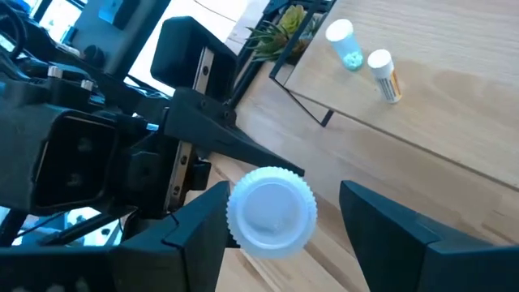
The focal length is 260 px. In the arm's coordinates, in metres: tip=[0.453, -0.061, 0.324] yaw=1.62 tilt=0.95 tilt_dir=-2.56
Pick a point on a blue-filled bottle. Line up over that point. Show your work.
Blue-filled bottle: at (339, 31)
Going straight down, the gripper lands at: (290, 191)
Offset right in the image ≈ 0.000 m
Offset up in the image ≈ 0.189 m
Image right, in the arm's axes = (cos(yaw), sin(yaw)) = (cos(1.62), sin(1.62)) = (-0.049, 0.999)
Image up, in the arm's axes = (-sin(yaw), cos(yaw)) = (-0.999, -0.049)
Move = offset right · image right + offset up · image up = 0.000 · (-0.049, 0.999) + 0.189 · (-0.999, -0.049) = (-0.189, -0.009) m
New position = tip + move = (0.453, -0.061) + (-0.189, -0.009) = (0.264, -0.070) m
Length of the move = √((-0.189)² + (-0.009)²) = 0.189 m
Already lined up (within 0.02 m)? 0.189 ≥ 0.02, so no
